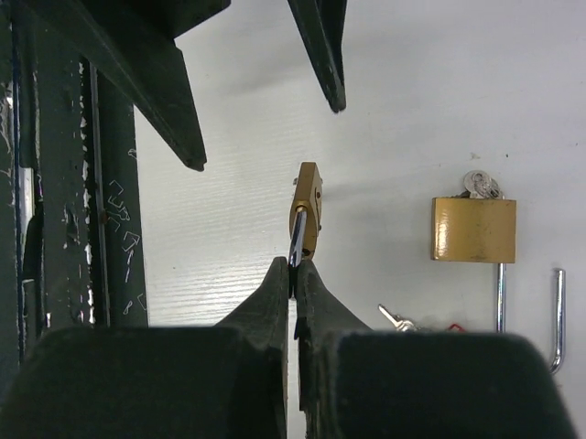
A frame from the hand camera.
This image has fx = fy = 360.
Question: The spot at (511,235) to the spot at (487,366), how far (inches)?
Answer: 10.0 inches

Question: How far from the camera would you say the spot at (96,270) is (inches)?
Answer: 11.5 inches

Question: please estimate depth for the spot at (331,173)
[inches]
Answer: 11.0 inches

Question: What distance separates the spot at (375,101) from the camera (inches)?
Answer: 11.1 inches

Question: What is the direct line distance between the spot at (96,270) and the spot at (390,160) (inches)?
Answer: 9.9 inches

